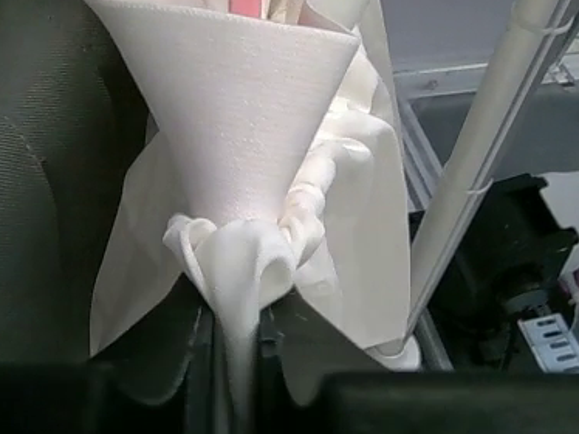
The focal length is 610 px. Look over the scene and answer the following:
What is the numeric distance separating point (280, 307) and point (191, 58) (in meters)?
0.05

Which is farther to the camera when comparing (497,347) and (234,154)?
(497,347)

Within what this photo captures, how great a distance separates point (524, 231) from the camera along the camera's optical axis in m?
0.43

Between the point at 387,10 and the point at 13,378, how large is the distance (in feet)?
2.26

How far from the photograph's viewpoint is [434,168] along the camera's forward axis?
25.47 inches

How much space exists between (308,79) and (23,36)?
12.9cm

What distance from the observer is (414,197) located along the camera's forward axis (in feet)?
2.04

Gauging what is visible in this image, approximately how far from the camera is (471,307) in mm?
499

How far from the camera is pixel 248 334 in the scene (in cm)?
9.9

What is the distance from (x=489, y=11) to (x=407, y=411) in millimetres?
745

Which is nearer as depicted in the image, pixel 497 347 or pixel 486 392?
pixel 486 392

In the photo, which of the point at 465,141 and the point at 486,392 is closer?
the point at 486,392

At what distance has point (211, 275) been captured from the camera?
0.10 metres

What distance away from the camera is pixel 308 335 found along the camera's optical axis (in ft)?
0.30

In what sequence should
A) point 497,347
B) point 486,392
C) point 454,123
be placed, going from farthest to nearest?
point 454,123 > point 497,347 > point 486,392

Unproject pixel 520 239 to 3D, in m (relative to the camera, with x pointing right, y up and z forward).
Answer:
(0.158, -0.015, 0.426)

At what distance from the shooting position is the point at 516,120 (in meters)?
0.26

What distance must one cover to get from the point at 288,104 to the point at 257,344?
4.3 cm

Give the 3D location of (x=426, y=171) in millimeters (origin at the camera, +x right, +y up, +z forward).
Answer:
(143, 49, 643)

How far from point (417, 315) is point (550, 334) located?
0.21 metres

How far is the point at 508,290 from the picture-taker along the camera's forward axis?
43.7cm

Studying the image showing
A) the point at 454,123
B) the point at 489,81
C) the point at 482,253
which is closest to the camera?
the point at 489,81

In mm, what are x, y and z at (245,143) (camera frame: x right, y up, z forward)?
(-8, 13, 109)
